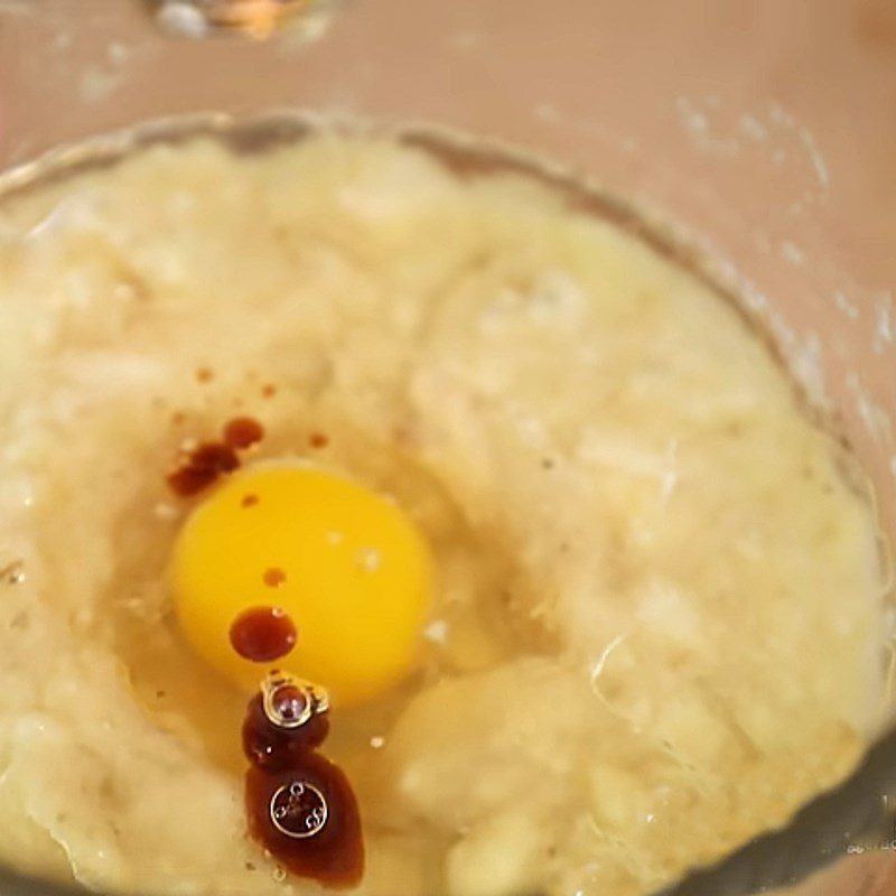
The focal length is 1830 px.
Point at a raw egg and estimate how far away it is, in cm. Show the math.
Position in the image: (305, 577)
Edge pixels: (182, 532), (423, 622)
Size in the image = √((423 − 182)² + (622 − 532)²) = 257 px
Actual size ≈ 3.9 cm
Distance = focal length × actual size / size in the image = 1830 × 3.9 / 257 = 27.8 cm
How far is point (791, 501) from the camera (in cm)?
29.0
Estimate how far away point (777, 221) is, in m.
0.321
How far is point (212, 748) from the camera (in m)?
0.270
